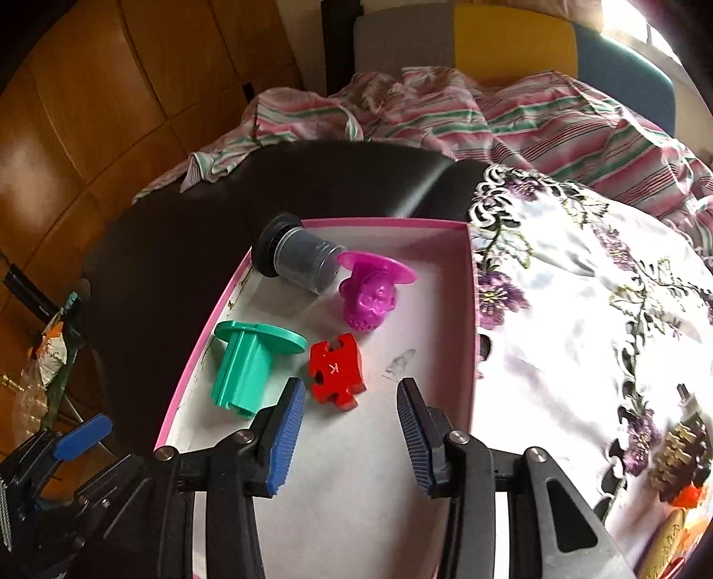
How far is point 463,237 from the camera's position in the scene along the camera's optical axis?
0.193 metres

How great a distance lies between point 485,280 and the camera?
0.198m

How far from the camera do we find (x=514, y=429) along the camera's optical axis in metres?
0.136

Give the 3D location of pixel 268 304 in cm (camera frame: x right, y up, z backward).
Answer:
(-7.0, 0.5, -22.7)

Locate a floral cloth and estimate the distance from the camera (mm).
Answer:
[579, 311], 167 mm

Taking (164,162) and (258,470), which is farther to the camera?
(164,162)

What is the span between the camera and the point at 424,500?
4.80 inches

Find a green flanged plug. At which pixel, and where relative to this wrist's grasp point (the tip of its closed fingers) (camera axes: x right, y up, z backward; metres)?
(250, 363), offset (-0.064, 0.003, -0.033)

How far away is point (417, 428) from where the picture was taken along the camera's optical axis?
8.5 centimetres

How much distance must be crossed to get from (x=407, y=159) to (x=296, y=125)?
0.993 feet

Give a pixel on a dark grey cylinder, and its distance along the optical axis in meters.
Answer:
(298, 261), 0.197 meters

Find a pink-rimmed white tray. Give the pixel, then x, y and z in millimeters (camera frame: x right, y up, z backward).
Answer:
(472, 311), at (74, -1, -155)

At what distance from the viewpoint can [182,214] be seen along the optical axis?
1.349 ft

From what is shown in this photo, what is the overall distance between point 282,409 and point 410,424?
0.155 feet

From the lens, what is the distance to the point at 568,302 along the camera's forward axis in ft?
0.571

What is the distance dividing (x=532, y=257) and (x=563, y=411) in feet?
0.450

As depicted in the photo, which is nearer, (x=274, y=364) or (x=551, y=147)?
(x=274, y=364)

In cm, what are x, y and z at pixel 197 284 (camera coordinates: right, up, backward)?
(-17.6, 3.0, -27.9)

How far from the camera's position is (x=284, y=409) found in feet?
0.299

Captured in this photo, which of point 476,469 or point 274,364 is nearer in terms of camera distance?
point 476,469

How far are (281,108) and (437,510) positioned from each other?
0.779 m
